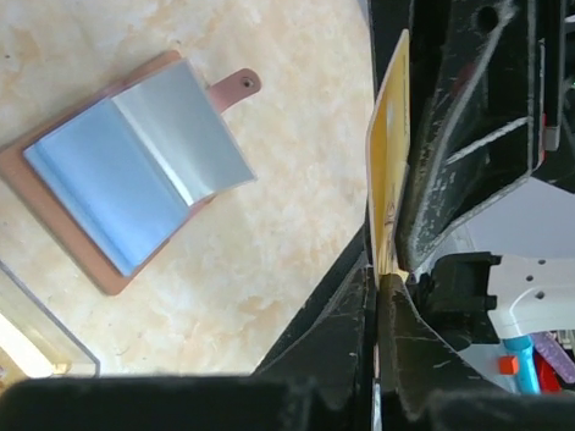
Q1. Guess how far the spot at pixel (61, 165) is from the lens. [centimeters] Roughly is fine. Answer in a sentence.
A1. The depth of the spot at pixel (61, 165) is 33 centimeters.

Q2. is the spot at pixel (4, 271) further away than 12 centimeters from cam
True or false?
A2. True.

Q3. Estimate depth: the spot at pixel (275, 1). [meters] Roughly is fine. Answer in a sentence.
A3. The spot at pixel (275, 1) is at a depth of 0.53 meters.

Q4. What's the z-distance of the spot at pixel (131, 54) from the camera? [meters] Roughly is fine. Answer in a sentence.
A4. The spot at pixel (131, 54) sits 0.39 meters from the camera.

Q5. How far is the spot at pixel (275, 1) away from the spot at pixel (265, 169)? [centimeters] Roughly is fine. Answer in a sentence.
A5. The estimated distance from the spot at pixel (265, 169) to the spot at pixel (275, 1) is 17 centimeters.

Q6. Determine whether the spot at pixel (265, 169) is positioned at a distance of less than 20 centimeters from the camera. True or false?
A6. False.

